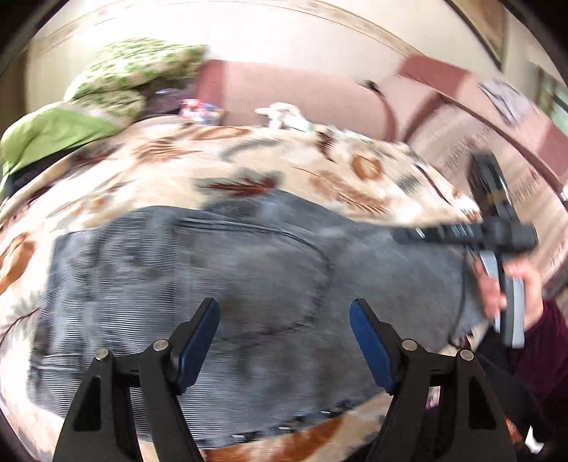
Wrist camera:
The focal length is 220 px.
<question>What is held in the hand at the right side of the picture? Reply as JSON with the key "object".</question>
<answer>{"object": "black handheld gripper"}</answer>
<question>the leaf-patterned blanket located at (x=178, y=167) or pixel (x=352, y=274) nearer to camera
Format: JSON</question>
<answer>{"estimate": "pixel (x=352, y=274)"}</answer>
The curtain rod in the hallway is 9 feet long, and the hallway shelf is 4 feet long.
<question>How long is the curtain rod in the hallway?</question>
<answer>The curtain rod in the hallway is 9 feet long.</answer>
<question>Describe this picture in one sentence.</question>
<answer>A blue-grey denim-like garment is spread out on a patterned cover, with cushions and fabric behind it and a person's hand holding a black device on the right.</answer>
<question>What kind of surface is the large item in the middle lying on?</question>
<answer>It is lying on a cream cover with a brown leaf pattern.</answer>
<question>What distance separates the leaf-patterned blanket located at (x=178, y=167) from pixel (x=343, y=121)? Use meters. Format: JSON</question>
<answer>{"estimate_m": 0.607}</answer>
